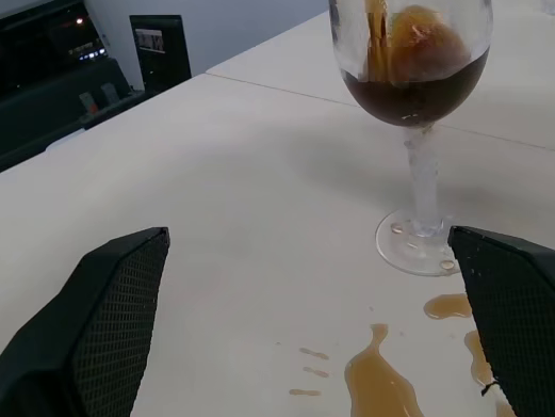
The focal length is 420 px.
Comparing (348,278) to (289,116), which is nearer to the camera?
(348,278)

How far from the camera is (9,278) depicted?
357 millimetres

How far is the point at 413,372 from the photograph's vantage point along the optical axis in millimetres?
199

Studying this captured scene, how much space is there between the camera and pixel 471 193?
0.936 feet

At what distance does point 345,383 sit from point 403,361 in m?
0.030

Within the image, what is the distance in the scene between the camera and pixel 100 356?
65mm

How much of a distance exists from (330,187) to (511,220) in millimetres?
129

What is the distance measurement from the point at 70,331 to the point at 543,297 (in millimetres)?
74

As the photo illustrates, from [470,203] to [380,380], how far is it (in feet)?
0.458

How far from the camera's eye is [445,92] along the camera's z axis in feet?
0.596

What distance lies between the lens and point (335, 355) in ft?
0.709

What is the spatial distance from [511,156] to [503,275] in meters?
0.263

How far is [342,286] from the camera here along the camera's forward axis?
251 millimetres

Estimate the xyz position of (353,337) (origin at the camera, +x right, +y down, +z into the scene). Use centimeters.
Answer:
(4.0, 6.8, 22.2)

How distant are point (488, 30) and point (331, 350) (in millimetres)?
166

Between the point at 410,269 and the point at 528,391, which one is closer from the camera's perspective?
the point at 528,391

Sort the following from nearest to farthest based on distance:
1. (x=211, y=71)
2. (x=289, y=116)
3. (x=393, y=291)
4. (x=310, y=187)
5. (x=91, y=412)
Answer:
(x=91, y=412), (x=393, y=291), (x=310, y=187), (x=289, y=116), (x=211, y=71)

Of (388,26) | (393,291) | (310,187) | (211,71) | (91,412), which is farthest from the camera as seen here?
(211,71)

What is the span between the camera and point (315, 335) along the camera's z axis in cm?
22.9

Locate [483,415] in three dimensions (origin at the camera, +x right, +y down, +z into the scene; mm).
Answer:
(85, 86, 176)

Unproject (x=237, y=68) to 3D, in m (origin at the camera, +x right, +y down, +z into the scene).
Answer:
(-0.065, -0.224, 0.672)

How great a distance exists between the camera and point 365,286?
247mm

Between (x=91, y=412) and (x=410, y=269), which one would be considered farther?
(x=410, y=269)
